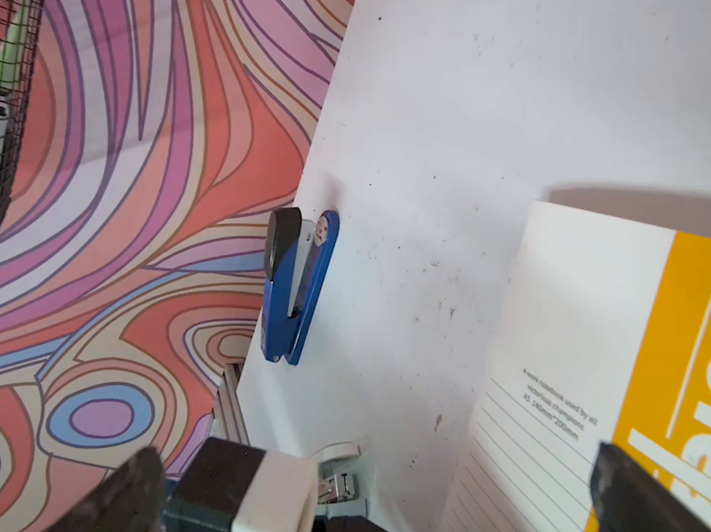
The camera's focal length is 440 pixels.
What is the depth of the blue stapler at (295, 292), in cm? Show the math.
Real size ≈ 14.0 cm
Edge pixels: (288, 362), (304, 219)
Apparent size = √((304 - 288)² + (362 - 219)²) = 144 px
Depth = focal length · real size / apparent size = 440 · 14.0 / 144 = 42.8 cm
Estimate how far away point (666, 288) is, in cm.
18.2
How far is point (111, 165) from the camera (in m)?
0.491
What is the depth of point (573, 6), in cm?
24.4
